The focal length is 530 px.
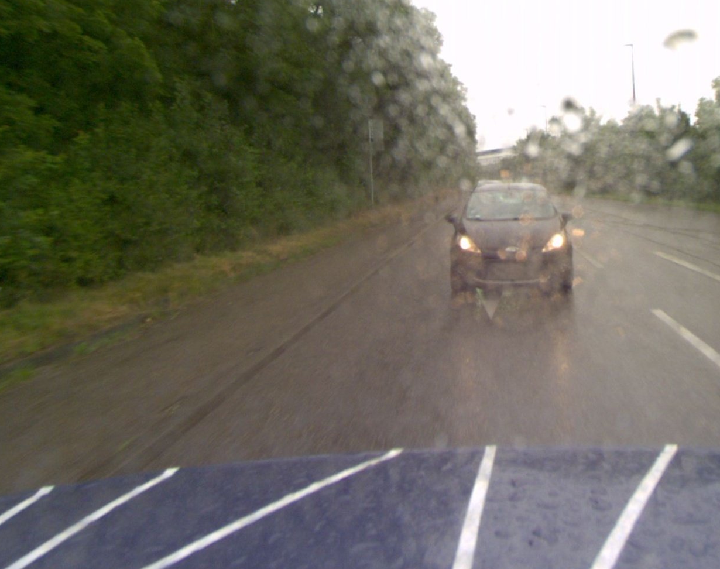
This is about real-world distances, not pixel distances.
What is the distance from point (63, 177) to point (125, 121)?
7.30ft

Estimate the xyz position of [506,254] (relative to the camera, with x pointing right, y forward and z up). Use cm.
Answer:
(205, 721, 39)

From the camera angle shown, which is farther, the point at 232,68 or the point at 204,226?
the point at 232,68

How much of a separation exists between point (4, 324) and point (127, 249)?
1855 mm

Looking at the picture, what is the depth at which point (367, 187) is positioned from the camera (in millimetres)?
22814

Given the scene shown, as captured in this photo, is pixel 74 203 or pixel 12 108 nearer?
pixel 12 108

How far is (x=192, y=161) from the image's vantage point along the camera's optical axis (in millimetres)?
10470

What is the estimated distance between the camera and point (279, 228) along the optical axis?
13.6 meters

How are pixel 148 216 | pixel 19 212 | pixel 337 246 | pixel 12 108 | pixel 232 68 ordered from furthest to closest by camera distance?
pixel 337 246 → pixel 232 68 → pixel 148 216 → pixel 19 212 → pixel 12 108

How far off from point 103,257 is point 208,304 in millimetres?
1546

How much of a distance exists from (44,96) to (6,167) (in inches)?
69.2

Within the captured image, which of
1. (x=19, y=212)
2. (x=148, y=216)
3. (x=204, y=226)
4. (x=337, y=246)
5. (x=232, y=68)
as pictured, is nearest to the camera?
(x=19, y=212)

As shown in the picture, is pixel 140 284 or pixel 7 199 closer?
pixel 7 199

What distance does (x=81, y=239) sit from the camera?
8.08 metres

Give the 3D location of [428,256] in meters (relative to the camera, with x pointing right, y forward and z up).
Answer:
(1.58, 11.92, 0.63)

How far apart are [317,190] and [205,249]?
17.9ft

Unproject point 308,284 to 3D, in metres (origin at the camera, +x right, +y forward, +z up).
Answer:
(-0.70, 9.19, 0.06)

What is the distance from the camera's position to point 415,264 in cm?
1091

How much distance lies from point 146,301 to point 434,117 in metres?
33.1

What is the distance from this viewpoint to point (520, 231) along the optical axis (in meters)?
6.78

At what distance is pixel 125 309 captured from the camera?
328 inches

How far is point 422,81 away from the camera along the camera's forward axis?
24787 mm

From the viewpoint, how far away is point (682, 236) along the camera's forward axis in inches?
487
